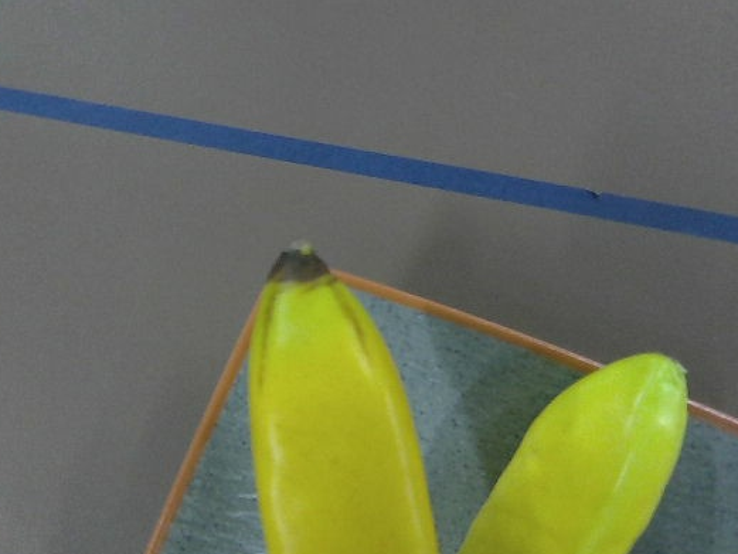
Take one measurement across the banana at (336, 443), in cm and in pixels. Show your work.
True span: about 3.5 cm
Endpoints: (254, 457), (413, 431)
Span in the image = sqrt((413 - 254)^2 + (457 - 431)^2) = 161 px
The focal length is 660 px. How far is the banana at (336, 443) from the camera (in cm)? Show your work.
Distance from the camera = focal length * true span / span in the image = 660 * 3.5 / 161 = 14.3 cm
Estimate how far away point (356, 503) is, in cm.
13.2
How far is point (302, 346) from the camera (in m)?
0.140
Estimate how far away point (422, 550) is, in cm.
13.2
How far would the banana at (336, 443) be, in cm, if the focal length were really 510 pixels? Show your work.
Distance from the camera = focal length * true span / span in the image = 510 * 3.5 / 161 = 11.1 cm
